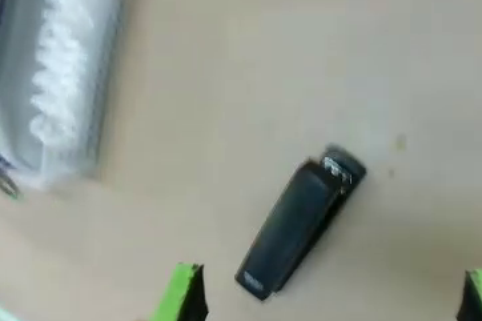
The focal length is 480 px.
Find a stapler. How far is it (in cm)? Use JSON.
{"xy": [300, 223], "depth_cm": 29.2}
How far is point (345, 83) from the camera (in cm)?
34.0
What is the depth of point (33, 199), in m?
0.434
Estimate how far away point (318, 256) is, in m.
0.346
